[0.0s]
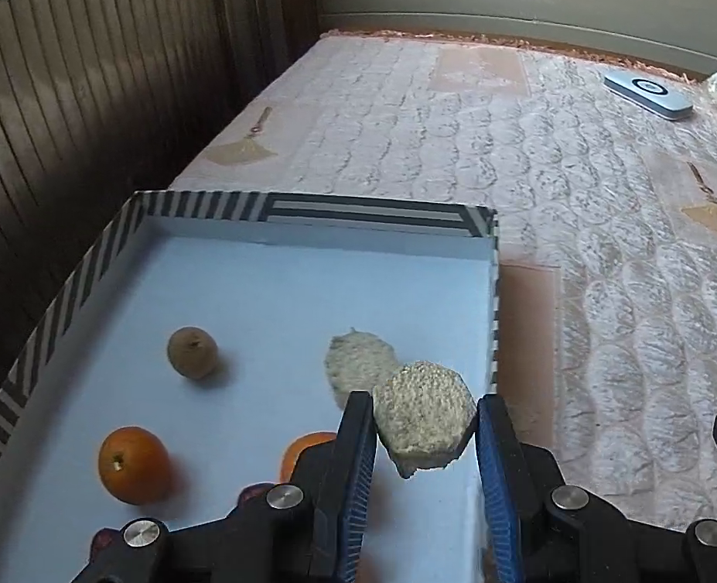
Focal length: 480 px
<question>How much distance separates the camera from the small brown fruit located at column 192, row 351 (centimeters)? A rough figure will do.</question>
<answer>21 centimetres</answer>
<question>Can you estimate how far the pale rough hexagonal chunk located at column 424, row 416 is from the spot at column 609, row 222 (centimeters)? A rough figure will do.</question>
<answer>24 centimetres</answer>
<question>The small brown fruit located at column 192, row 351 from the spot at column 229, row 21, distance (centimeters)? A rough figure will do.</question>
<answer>54 centimetres</answer>
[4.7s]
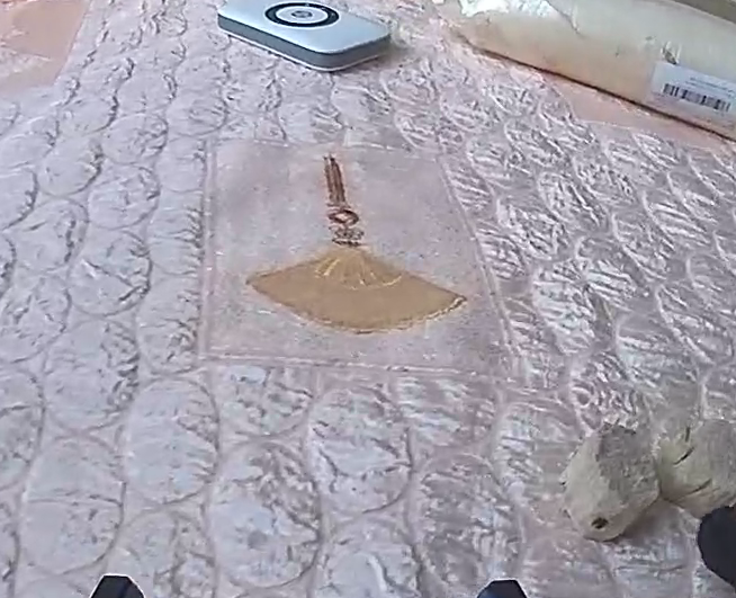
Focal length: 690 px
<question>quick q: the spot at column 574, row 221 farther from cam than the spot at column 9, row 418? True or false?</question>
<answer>true</answer>
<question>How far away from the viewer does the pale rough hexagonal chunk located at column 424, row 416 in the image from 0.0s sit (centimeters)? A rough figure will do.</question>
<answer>11 centimetres</answer>
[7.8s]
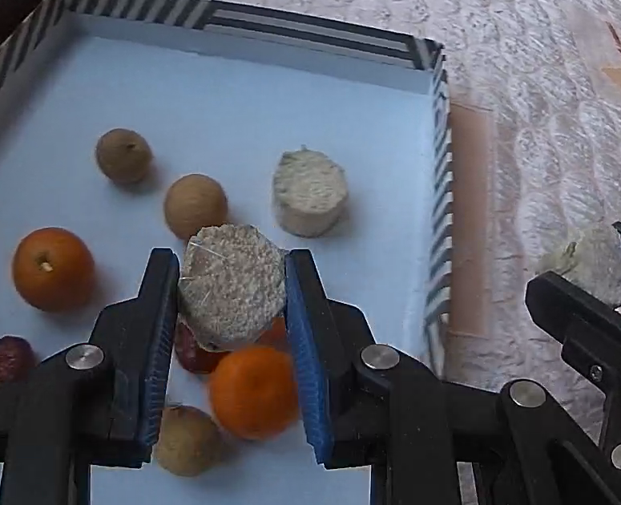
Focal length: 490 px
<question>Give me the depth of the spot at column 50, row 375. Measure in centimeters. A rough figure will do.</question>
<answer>7 centimetres</answer>
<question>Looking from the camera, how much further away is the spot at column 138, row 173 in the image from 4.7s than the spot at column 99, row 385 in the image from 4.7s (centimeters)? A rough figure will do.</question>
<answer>8 centimetres</answer>
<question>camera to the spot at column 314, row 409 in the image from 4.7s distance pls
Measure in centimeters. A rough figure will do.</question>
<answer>21 centimetres</answer>
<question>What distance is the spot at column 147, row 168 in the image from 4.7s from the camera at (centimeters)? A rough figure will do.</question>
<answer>29 centimetres</answer>
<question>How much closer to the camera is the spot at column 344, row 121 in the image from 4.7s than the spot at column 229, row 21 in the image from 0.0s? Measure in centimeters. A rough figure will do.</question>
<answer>23 centimetres</answer>
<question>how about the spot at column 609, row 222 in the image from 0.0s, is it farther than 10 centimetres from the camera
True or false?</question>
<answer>true</answer>
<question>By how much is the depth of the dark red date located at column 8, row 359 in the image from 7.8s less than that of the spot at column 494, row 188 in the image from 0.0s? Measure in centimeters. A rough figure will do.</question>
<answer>16 centimetres</answer>
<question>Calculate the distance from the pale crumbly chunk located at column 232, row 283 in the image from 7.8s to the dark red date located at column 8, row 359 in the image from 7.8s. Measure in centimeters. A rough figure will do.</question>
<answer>10 centimetres</answer>
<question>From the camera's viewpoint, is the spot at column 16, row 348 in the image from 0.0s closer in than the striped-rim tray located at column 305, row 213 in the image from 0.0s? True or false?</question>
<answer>false</answer>
